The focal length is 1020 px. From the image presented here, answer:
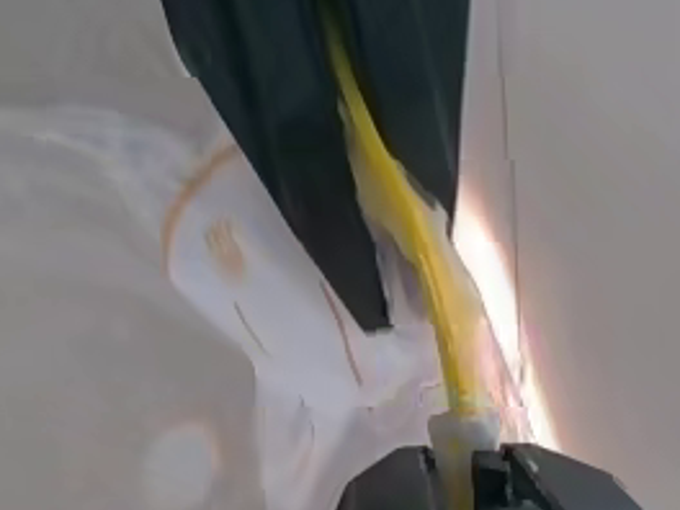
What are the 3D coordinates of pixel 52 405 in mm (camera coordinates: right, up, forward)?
(-65, -34, 227)

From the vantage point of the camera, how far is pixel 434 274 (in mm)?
113

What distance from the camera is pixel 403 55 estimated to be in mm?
109

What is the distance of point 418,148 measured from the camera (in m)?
0.113

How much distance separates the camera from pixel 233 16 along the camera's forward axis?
106 mm

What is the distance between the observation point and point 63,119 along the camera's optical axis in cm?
25.4

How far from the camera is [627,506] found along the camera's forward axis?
2.97 inches

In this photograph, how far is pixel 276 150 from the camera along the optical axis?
0.110m

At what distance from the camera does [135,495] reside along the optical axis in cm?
23.2

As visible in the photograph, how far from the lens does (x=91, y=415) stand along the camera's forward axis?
0.232m
